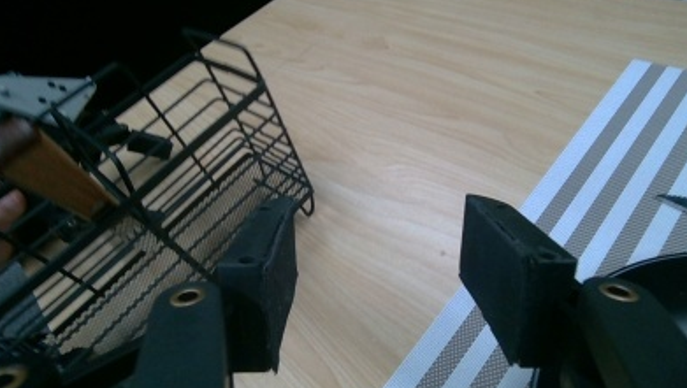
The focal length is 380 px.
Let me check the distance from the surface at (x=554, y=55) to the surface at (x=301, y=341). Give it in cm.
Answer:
The distance is about 34.4cm.
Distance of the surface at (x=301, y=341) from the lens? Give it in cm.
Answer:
That's 24.8cm.
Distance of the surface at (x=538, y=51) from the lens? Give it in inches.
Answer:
14.6in.
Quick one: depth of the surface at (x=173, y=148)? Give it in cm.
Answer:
The surface at (x=173, y=148) sits about 40.7cm away.
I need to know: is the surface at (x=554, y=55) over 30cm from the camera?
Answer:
yes
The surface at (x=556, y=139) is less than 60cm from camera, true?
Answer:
yes
